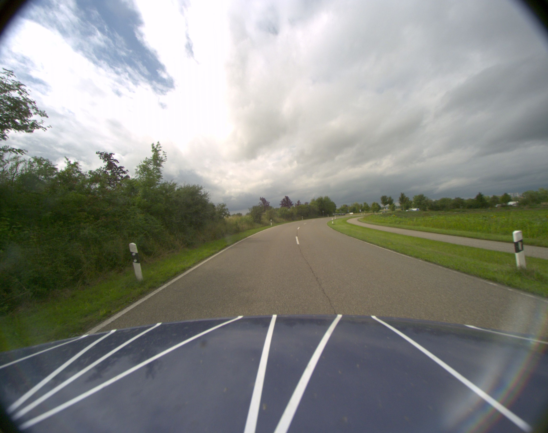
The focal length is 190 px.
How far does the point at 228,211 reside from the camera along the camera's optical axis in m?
20.7

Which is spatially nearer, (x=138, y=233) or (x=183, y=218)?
(x=138, y=233)

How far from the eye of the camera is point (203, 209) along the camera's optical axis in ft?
39.5

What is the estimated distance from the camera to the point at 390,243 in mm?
11302

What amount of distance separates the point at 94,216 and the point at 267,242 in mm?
8202

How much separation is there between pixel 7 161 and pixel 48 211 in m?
2.29

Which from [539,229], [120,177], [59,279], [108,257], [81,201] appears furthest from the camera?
[120,177]

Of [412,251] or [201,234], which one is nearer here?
[412,251]

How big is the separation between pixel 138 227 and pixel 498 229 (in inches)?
744

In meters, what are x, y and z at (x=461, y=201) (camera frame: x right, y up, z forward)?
(68.04, 6.36, 70.43)

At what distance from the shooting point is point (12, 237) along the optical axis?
5.40 metres

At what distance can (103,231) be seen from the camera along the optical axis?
275 inches

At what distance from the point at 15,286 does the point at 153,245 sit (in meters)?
4.56

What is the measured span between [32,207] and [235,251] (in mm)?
6676

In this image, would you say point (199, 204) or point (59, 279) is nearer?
point (59, 279)

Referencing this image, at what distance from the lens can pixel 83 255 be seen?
17.4 feet

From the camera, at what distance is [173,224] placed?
10.3m

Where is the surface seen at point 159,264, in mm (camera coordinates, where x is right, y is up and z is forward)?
(-4523, -1789, 7560)

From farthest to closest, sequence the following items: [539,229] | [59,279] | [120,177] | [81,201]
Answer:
[120,177]
[539,229]
[81,201]
[59,279]

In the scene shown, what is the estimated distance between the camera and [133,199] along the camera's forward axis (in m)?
9.18

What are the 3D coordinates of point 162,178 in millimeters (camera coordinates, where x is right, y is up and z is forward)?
(-7222, 2586, 12350)

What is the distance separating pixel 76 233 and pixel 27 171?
100 inches

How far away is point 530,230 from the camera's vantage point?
34.2 feet
